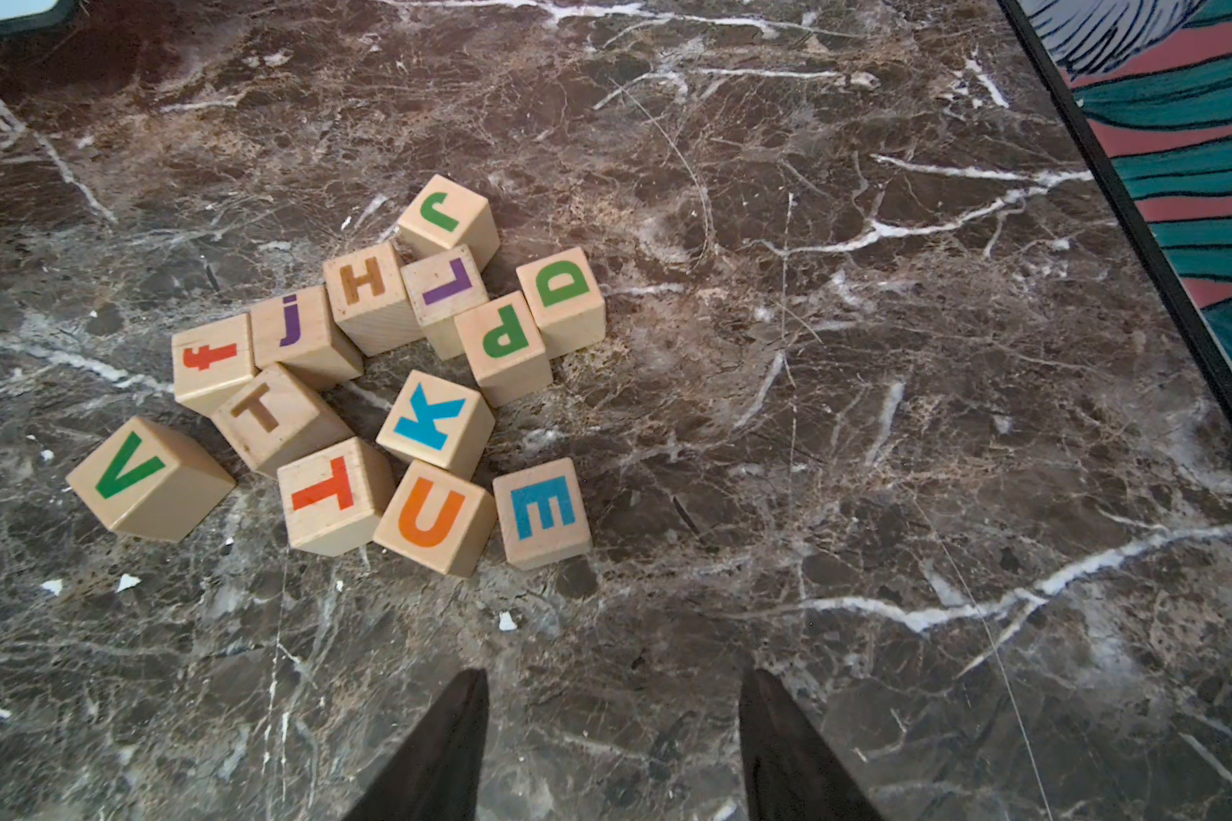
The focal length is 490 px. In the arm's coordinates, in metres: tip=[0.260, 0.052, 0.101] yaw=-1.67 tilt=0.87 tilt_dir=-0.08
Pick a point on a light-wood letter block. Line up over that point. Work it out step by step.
Light-wood letter block: pixel (148, 482)
Spot straight below the gripper: (617, 660)
Offset right in the image ≈ -0.168 m
Offset up in the image ≈ 0.054 m
Image right, in the arm's axes = (cos(yaw), sin(yaw)) = (cos(-1.67), sin(-1.67)) = (-0.099, -0.995)
Image up, in the arm's axes = (-sin(yaw), cos(yaw)) = (0.995, -0.099)
Move = offset right × image right + offset up × image up = -0.168 × (-0.099, -0.995) + 0.054 × (0.995, -0.099) = (0.070, 0.162) m
Goal = tip + move = (0.260, 0.052) + (0.070, 0.162) = (0.330, 0.214) m
Distance to move = √(0.070² + 0.162²) = 0.176 m
Lined up before the move (within 0.02 m)? 0.176 ≥ 0.02, so no
